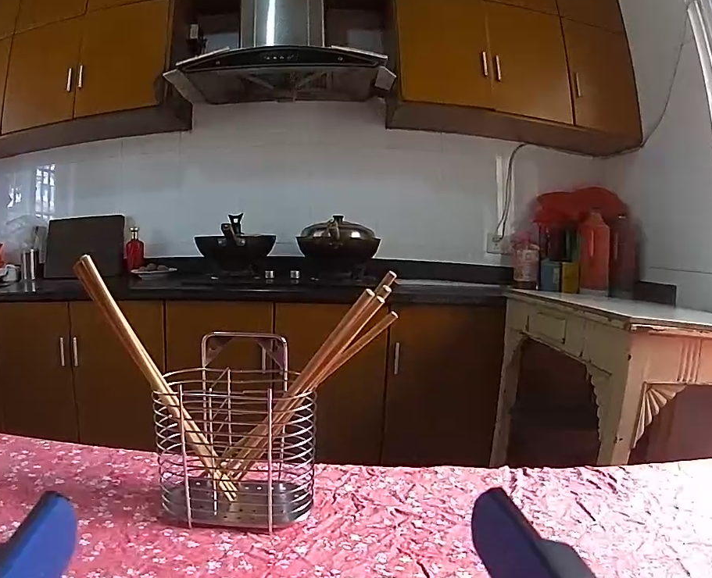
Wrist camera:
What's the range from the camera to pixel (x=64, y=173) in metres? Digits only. 2.04
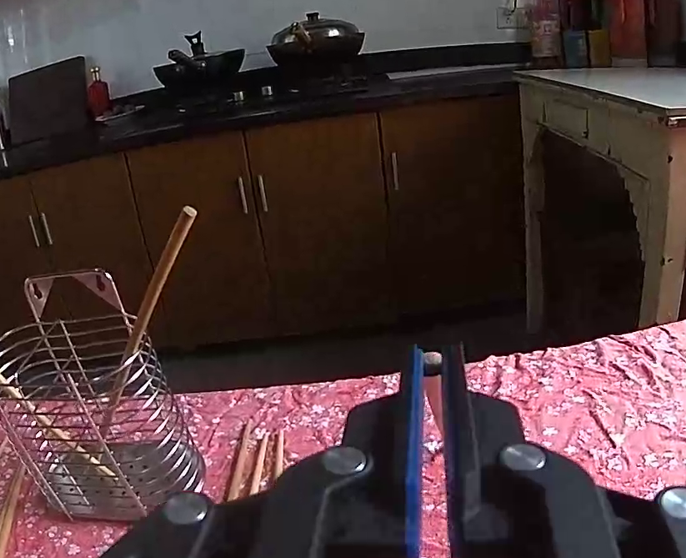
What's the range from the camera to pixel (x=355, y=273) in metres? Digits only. 1.57
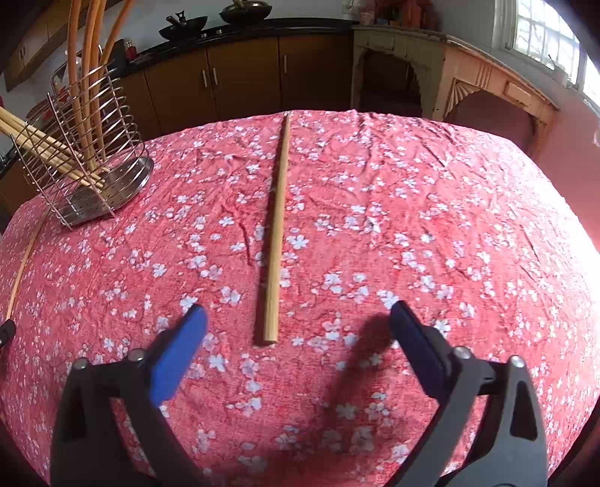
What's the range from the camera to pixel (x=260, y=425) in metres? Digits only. 0.08
